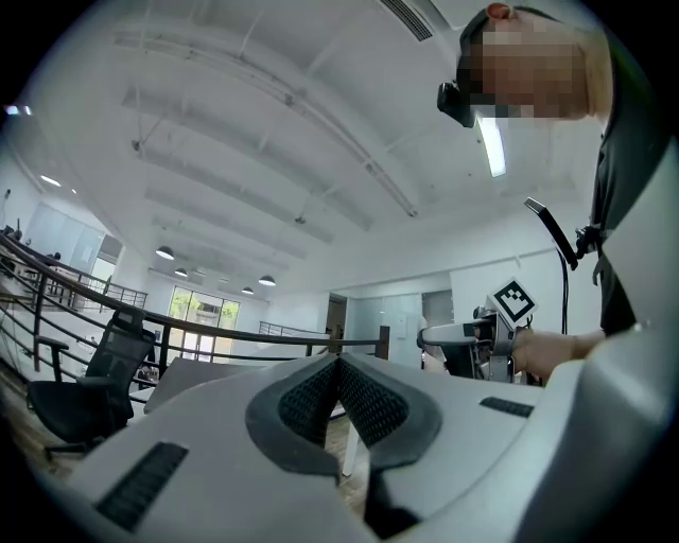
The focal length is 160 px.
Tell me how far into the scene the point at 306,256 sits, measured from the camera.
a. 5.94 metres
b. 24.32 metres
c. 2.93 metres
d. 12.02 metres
a. 5.94 metres

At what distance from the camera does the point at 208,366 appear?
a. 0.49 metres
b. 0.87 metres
b. 0.87 metres

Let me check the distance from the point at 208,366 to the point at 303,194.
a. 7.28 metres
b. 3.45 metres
b. 3.45 metres

